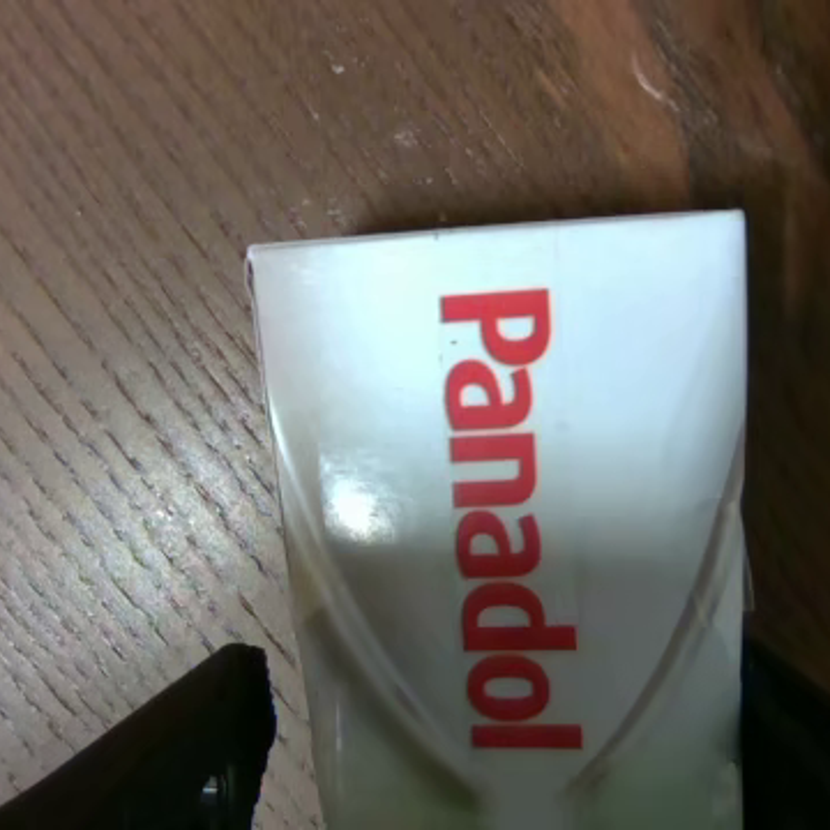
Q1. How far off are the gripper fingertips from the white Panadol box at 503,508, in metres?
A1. About 0.032 metres.

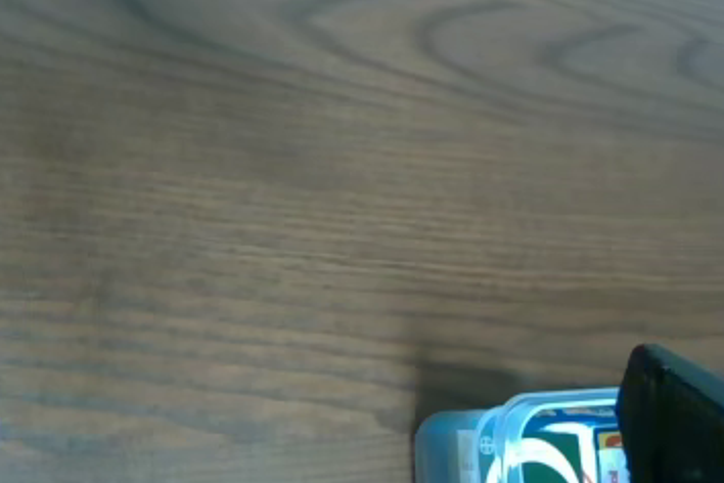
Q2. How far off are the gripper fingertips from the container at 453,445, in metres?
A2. About 0.263 metres.

